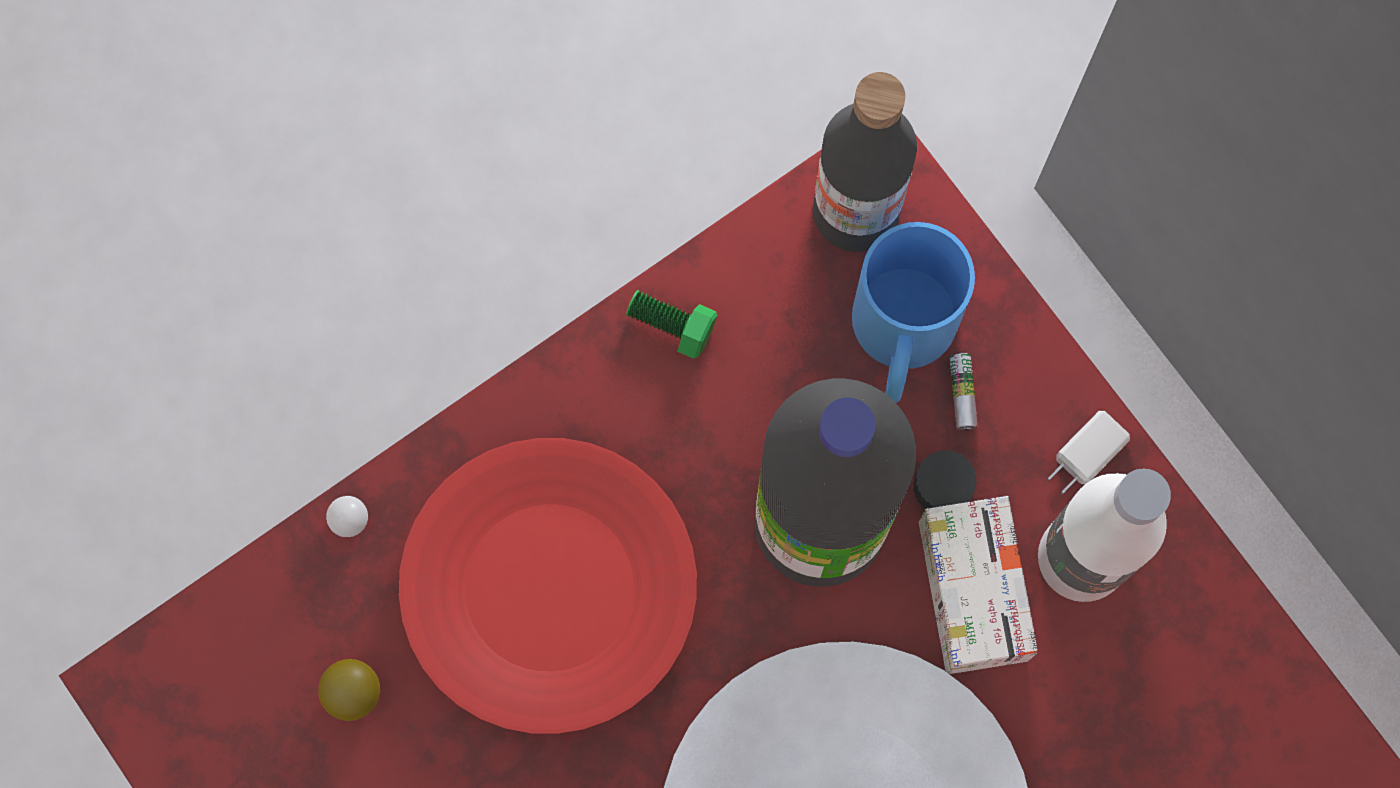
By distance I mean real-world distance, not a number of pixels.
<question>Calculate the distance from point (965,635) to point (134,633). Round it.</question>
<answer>2 ft</answer>
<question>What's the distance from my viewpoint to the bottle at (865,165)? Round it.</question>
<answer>5 ft</answer>
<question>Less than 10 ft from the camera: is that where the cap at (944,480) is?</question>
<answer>yep</answer>
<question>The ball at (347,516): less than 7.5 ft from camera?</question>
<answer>yep</answer>
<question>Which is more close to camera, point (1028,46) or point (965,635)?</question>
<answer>point (965,635)</answer>
